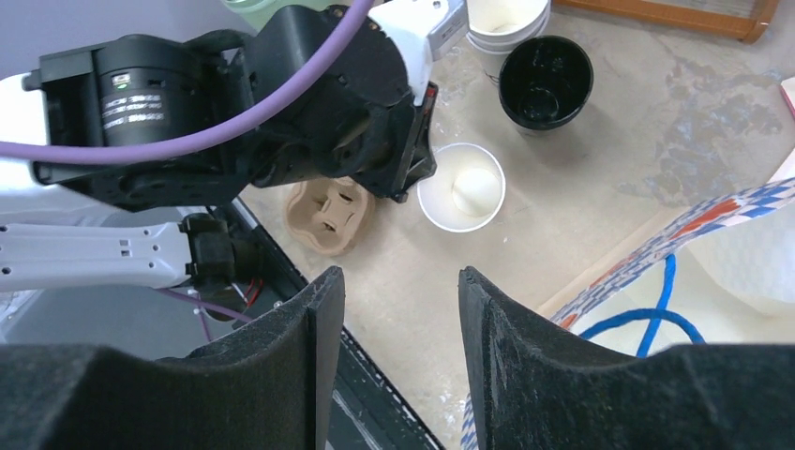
If we only count the gripper's forward direction, how far is the small black cup at (546, 81) from the fingertips?
=> About 343 millimeters.
Q: lateral offset of the small black cup at (546, 81) from the end effector's fingertips.
=> It comes to 163 millimeters to the right.
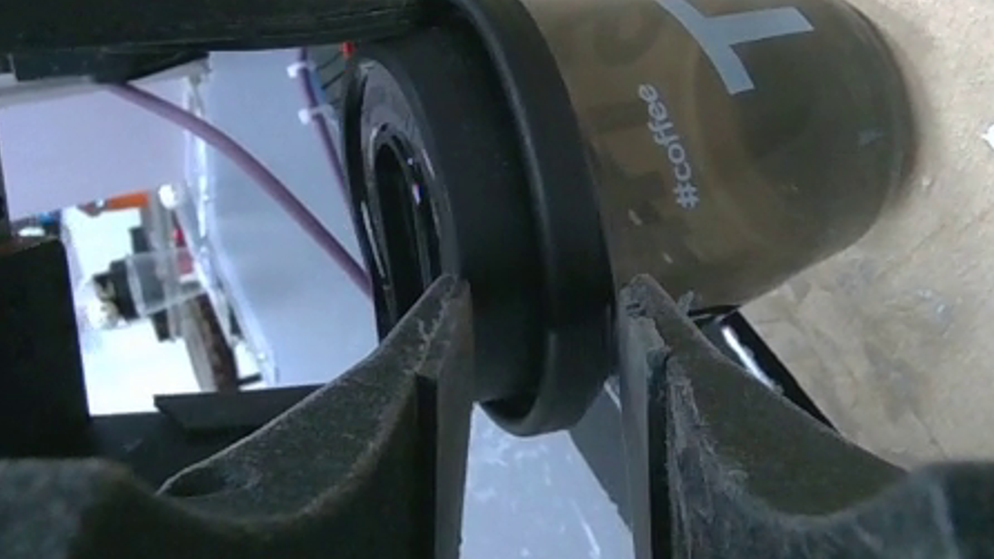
If we only count the gripper's forward direction, how far is the cup from the fingertips?
=> About 34 millimeters.
Q: lateral offset of the cup from the end effector's fingertips.
=> It comes to 33 millimeters to the right.
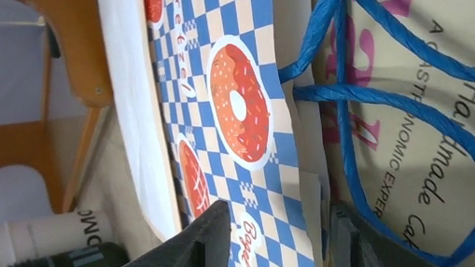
If we only count the gripper's forward direction, how far is the blue checkered bag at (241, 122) from the fingertips?
=> About 29 millimeters.
Q: lateral offset of the blue checkered bag from the end effector's fingertips.
=> It comes to 15 millimeters to the left.
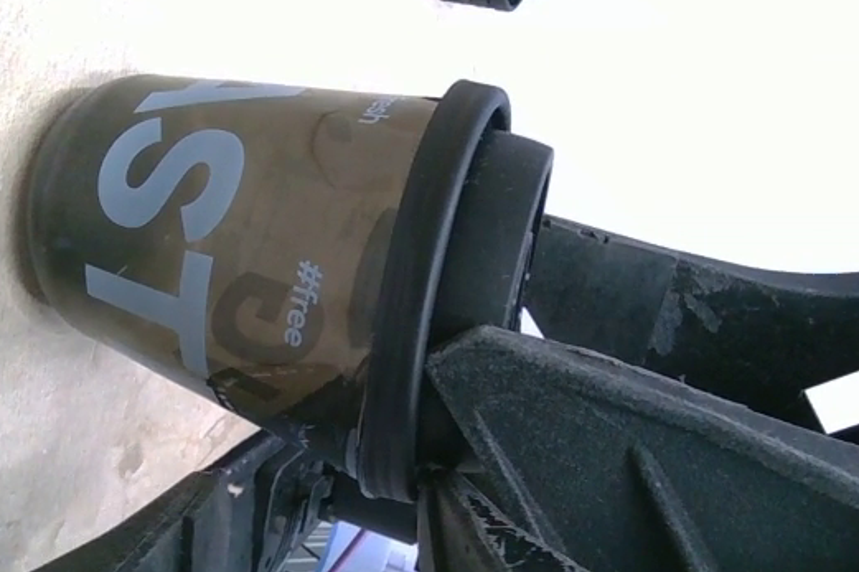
If we only count the gripper's forward direction, how far is the takeout coffee at (198, 243) from the fingertips?
=> About 28 millimeters.
Q: lateral offset of the takeout coffee at (198, 243) from the end effector's fingertips.
=> It comes to 24 millimeters to the left.
